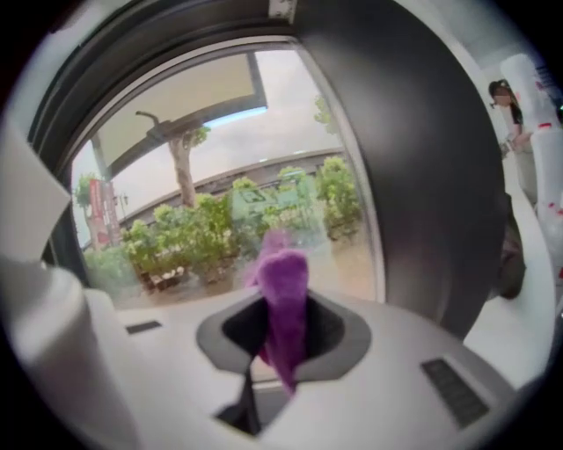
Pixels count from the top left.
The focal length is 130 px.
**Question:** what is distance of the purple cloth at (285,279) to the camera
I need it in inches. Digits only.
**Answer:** 3.5

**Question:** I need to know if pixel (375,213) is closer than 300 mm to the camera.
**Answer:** yep

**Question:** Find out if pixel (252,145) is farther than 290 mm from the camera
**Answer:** nope

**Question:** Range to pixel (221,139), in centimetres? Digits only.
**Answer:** 12.0

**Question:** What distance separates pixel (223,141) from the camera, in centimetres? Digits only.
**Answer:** 12.1

